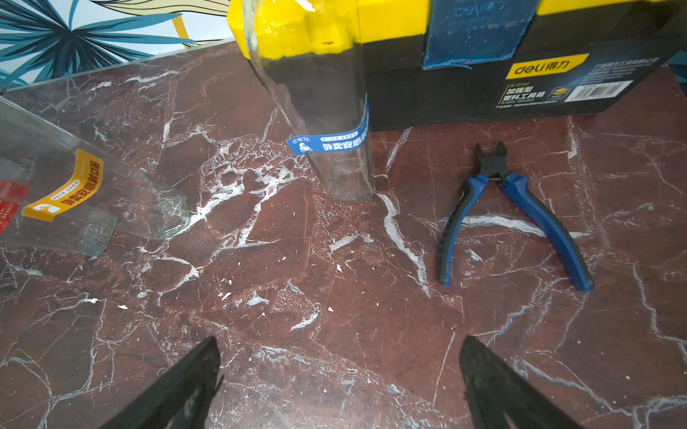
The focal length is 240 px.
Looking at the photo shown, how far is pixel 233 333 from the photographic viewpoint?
0.872 ft

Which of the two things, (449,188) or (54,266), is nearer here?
(449,188)

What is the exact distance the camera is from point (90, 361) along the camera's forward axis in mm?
289

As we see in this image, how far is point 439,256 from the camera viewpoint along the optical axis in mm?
247

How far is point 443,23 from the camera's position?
0.16 meters

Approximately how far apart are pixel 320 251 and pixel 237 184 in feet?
0.48

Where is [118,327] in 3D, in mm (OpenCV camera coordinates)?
(-269, 133, 296)

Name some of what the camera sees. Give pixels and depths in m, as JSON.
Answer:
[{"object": "orange label", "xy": [64, 189], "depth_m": 0.203}, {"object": "blue label", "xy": [331, 143], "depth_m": 0.172}]

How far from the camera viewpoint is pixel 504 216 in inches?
9.67

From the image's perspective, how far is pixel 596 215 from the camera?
23.0 cm

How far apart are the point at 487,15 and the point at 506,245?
18.4 centimetres

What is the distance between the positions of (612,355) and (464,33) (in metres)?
0.27

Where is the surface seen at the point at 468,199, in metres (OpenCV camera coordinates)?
(0.130, -0.011, 0.239)

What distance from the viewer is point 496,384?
0.242 feet

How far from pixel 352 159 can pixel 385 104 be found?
9.4 centimetres

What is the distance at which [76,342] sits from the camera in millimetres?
301

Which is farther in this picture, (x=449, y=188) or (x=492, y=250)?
(x=449, y=188)

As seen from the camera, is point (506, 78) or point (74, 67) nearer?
point (506, 78)
